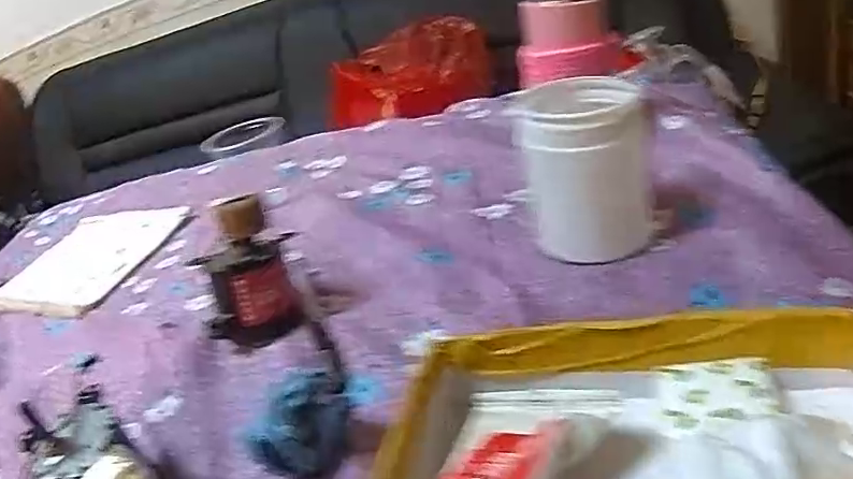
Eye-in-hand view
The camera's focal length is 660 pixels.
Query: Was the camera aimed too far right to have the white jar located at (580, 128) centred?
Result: no
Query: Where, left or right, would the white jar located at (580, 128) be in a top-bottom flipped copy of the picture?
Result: right
